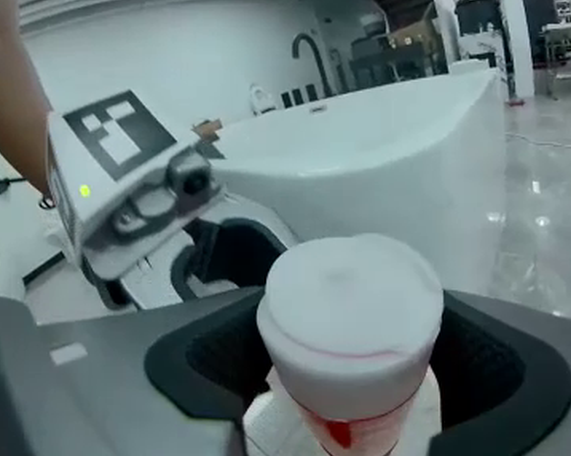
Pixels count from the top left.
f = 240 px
Out of the spot at pixel 204,16 and the spot at pixel 402,109, which is closer in?
1: the spot at pixel 402,109
2: the spot at pixel 204,16
1: the spot at pixel 402,109
Please determine how far apart the spot at pixel 552,104 and the spot at pixel 149,289 are.
1: 2.0 feet
2: 5.6 feet
3: 3.4 feet
4: 9.3 feet
4: 9.3 feet
What's the length of the vector from the spot at pixel 544,74 to the spot at pixel 246,62?
1: 13.7 feet
2: 6.5 feet
1: 13.7 feet
Distance of the spot at pixel 351,18 relative to the spot at pixel 204,16?
1: 20.6 feet
2: 10.2 feet
2: 10.2 feet
Could you check which is nearer to the camera, the spot at pixel 149,289 or the spot at pixel 552,104?
1: the spot at pixel 552,104
2: the spot at pixel 149,289
2: the spot at pixel 149,289
What is the distance between the camera and the spot at pixel 351,18?
1: 45.5 feet
2: 12.2 feet
3: 23.6 feet
2: 12.2 feet
What's the camera's distance to the spot at pixel 544,74?
1: 16.2 feet
2: 4.1 feet
3: 2.1 feet
4: 8.2 feet
2: 4.1 feet
